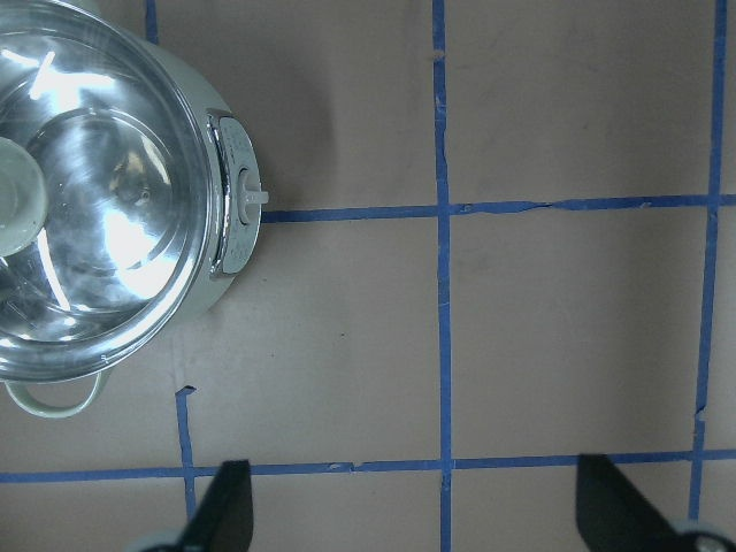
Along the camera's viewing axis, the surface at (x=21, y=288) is 40.6 cm out.
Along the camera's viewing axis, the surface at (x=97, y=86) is 38.3 cm out.
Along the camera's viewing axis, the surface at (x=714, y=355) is 48.6 cm out.
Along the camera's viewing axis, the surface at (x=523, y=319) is 48.2 cm out.
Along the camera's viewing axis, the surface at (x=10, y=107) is 39.7 cm out.
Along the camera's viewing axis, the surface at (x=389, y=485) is 50.5 cm out.
